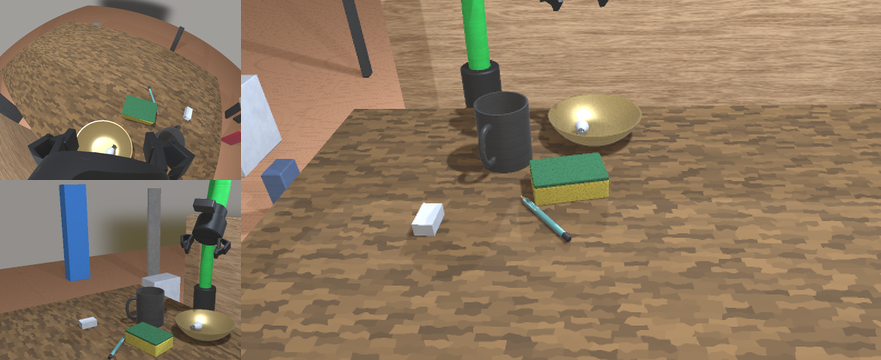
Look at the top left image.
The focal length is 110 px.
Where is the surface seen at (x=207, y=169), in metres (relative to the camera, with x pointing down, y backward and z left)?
(0.326, -0.246, -0.354)

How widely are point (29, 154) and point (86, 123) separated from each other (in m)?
0.678

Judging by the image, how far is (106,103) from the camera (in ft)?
1.275

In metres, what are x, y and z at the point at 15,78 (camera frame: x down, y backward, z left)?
(-0.070, -0.413, 0.621)

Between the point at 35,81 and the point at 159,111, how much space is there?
23.26 inches

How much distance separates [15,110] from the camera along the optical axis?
0.880 metres

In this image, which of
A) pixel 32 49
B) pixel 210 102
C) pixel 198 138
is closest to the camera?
pixel 198 138

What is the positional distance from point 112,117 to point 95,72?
223mm

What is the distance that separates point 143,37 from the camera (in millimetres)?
2311

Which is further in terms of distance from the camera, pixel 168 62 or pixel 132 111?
pixel 168 62

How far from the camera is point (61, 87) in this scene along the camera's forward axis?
0.411 meters

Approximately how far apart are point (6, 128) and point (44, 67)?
2.168ft

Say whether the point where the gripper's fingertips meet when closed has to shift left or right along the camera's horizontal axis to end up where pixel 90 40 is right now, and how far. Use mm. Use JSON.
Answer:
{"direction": "left", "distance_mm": 180}

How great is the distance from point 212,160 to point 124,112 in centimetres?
45.7

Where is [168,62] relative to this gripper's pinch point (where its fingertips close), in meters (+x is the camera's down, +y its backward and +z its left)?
(-0.211, -0.455, -0.284)

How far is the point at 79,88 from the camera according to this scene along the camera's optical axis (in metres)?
0.415

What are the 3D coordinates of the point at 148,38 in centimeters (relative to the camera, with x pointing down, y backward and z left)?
(-123.7, -231.1, -67.5)

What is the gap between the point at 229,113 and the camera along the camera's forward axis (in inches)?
46.62

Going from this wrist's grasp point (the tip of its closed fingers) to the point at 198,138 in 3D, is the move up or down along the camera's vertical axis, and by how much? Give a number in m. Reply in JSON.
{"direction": "down", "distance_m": 0.145}

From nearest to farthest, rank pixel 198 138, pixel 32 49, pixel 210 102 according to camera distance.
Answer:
pixel 198 138 < pixel 210 102 < pixel 32 49

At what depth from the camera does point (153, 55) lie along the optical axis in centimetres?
58.1

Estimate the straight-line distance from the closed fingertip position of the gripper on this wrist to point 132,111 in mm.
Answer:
242

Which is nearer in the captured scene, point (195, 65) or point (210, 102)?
point (210, 102)

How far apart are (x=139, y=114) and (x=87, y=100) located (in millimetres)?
196

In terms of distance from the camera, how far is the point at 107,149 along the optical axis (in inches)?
10.92

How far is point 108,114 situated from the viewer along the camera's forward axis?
1.201 feet
